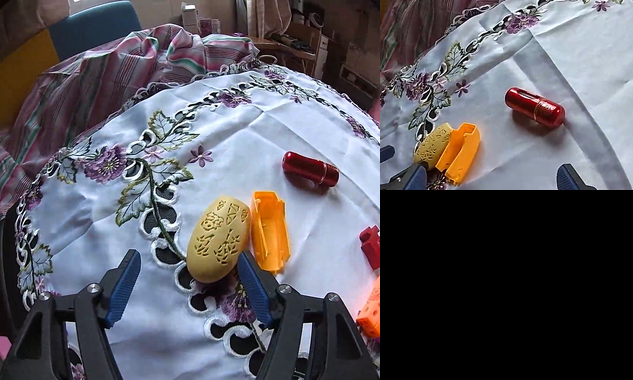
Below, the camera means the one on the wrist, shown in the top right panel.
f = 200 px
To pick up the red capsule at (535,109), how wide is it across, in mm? 25 millimetres
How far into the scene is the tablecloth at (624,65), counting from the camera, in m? 0.188 metres
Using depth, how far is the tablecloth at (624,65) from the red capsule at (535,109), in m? 0.122 metres
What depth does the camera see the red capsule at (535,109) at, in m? 0.197 metres
